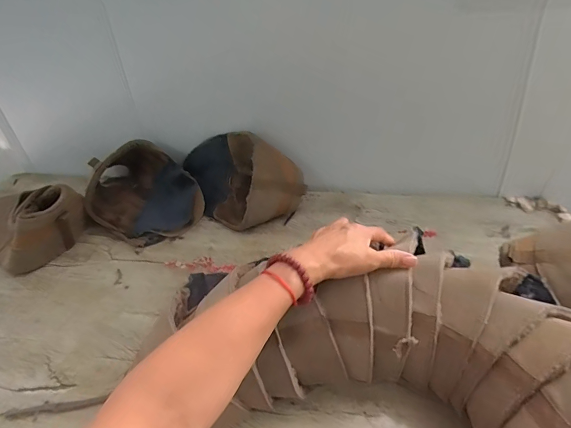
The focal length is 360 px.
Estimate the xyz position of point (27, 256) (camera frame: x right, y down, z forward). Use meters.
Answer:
(-0.457, 0.076, 0.613)

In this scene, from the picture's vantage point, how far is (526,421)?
347mm

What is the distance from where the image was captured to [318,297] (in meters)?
0.418

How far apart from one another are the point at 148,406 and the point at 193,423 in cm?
4.4

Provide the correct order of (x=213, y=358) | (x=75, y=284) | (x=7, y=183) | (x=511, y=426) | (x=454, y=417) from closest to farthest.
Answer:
(x=213, y=358) < (x=511, y=426) < (x=454, y=417) < (x=75, y=284) < (x=7, y=183)

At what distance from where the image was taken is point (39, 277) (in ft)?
2.041

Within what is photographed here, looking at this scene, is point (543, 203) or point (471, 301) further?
point (543, 203)

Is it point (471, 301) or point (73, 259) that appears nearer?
point (471, 301)

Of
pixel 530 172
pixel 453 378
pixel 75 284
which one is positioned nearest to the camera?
pixel 453 378

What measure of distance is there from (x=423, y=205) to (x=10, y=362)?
757 millimetres

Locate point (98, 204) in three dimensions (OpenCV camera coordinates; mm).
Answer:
(-379, -19, 709)

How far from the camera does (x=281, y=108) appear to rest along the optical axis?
0.766 metres

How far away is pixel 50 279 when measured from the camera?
0.617m

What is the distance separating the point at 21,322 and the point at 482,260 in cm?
77.1

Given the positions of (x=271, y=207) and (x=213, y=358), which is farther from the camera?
(x=271, y=207)

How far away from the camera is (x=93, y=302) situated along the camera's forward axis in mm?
575

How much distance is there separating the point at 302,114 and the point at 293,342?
50.6 centimetres

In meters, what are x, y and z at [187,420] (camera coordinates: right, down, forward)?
(-0.076, 0.159, 0.275)

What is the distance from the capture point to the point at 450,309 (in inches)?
16.26

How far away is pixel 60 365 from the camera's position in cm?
50.4

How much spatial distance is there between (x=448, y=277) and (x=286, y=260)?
0.193 metres

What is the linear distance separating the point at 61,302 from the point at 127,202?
0.246m

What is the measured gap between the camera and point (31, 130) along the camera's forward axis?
84.6 cm
